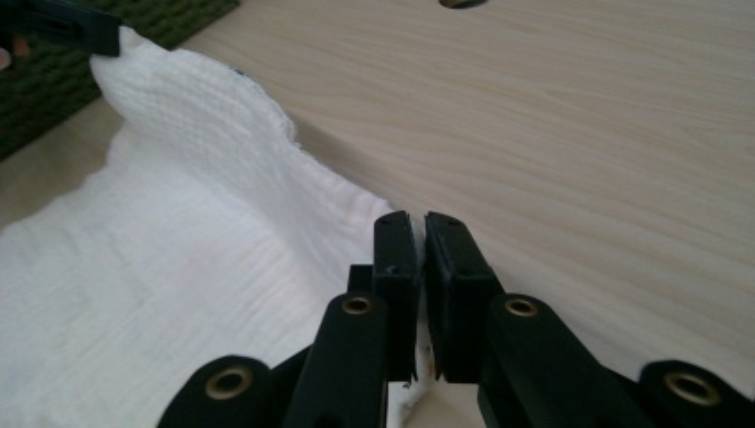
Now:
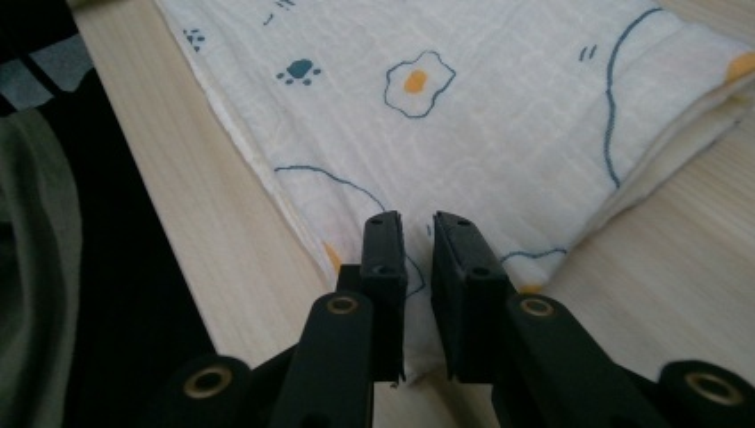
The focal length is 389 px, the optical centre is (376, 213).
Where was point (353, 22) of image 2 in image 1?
out of view
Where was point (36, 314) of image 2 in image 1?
out of view
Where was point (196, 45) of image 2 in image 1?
out of view
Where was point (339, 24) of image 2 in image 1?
out of view
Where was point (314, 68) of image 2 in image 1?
out of view
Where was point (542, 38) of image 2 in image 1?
out of view
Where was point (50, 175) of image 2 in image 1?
out of view
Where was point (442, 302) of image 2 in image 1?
on the gripper
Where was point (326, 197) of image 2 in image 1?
moved
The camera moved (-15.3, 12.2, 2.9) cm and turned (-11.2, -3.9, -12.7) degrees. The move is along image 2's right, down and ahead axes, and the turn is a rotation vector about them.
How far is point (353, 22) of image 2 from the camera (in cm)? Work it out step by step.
Match in image 1: out of view, so can't triangulate
Depth ~ 17.1 cm
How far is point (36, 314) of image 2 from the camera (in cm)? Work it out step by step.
Match in image 1: out of view, so can't triangulate
Depth ~ 20.9 cm
